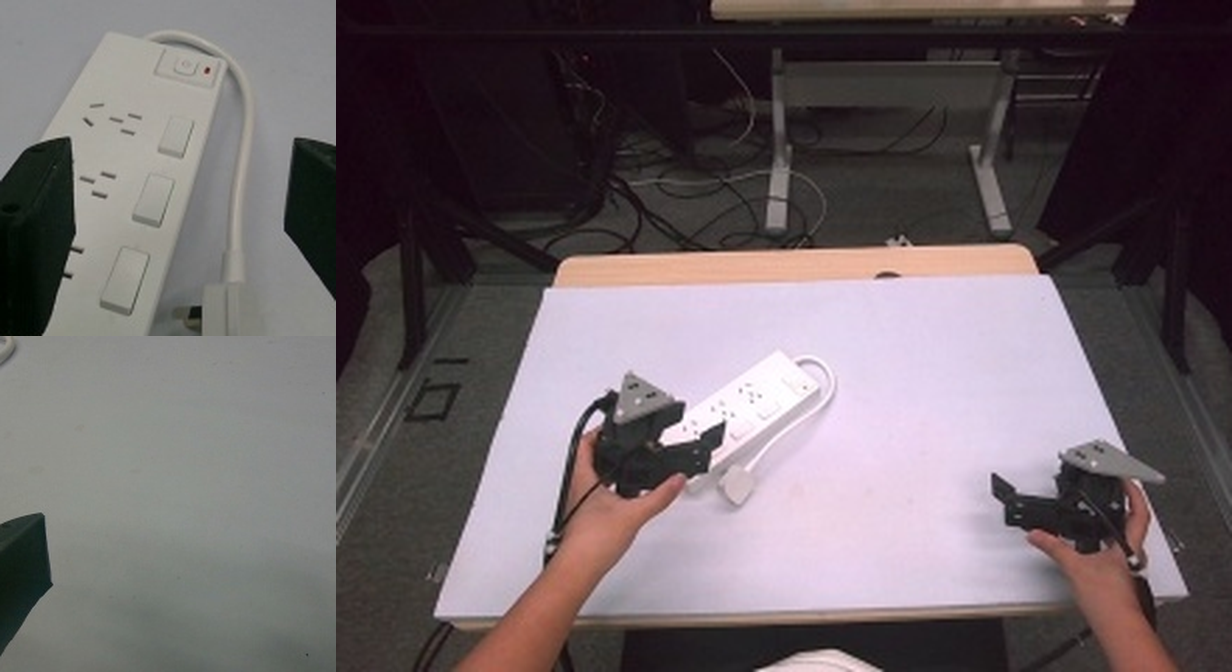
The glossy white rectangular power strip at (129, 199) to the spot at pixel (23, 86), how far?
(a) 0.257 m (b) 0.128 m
b
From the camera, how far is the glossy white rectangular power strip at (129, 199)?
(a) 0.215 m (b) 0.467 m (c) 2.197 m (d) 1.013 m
a
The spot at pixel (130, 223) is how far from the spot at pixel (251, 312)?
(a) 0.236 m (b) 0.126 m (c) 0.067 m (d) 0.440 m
c
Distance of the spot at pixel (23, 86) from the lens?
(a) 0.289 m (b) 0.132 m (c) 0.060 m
a
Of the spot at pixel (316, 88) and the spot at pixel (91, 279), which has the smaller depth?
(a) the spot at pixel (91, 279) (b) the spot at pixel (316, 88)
a
